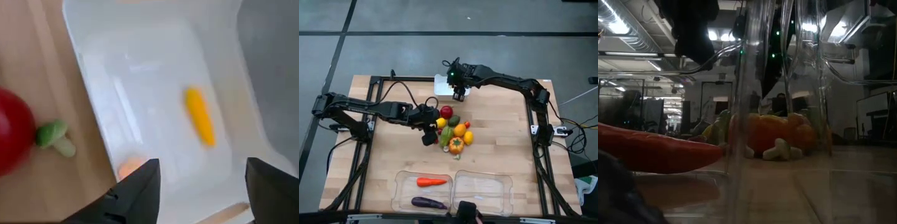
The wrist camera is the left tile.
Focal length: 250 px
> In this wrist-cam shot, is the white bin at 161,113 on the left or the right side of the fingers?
Should be left.
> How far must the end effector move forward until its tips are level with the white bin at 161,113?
I'd say 0.149 m.
